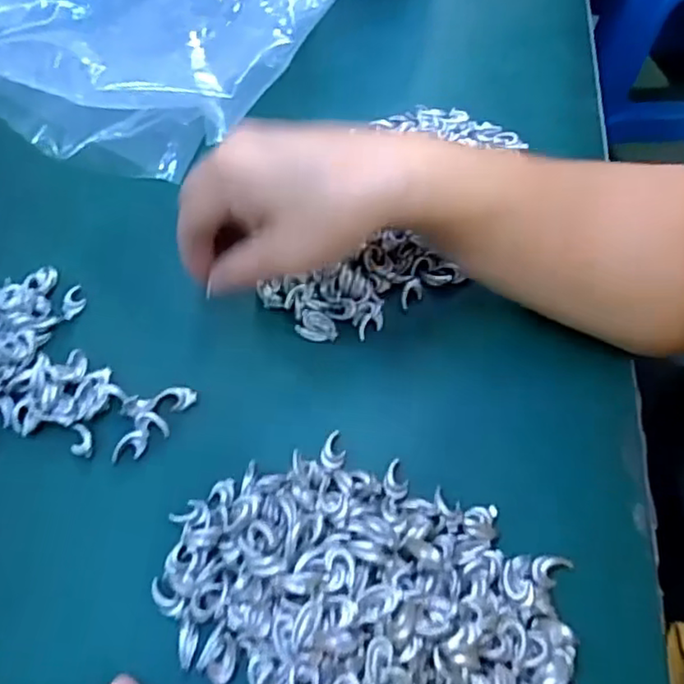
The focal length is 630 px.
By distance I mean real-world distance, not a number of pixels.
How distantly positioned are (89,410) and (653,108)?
45.12 inches

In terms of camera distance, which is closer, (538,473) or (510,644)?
(510,644)

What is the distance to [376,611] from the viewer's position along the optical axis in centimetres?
27.1

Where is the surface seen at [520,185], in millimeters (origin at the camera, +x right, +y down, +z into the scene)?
(83, -74, 290)

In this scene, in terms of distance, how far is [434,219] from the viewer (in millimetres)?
279

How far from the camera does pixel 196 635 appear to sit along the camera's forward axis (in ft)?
0.95

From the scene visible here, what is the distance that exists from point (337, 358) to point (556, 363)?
118mm

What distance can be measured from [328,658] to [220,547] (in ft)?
0.22

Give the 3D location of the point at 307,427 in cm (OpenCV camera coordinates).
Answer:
(-1.9, 4.3, 34.1)

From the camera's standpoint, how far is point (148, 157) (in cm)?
41.8

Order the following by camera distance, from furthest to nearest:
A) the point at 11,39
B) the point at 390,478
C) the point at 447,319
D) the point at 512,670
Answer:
the point at 11,39, the point at 447,319, the point at 390,478, the point at 512,670

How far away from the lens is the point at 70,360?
1.132ft

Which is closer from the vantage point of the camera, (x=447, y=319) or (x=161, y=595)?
(x=161, y=595)

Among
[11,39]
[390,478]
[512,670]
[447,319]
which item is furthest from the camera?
[11,39]

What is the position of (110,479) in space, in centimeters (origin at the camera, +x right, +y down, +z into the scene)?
(-11.9, 6.8, 32.6)

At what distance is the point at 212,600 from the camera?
0.30 meters

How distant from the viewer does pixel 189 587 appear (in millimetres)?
297

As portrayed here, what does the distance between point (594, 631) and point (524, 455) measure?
3.14 inches

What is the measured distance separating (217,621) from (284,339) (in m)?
0.14

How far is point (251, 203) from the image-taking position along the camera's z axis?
26.5cm

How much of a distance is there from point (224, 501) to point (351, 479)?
2.46 inches

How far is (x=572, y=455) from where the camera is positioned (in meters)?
0.33
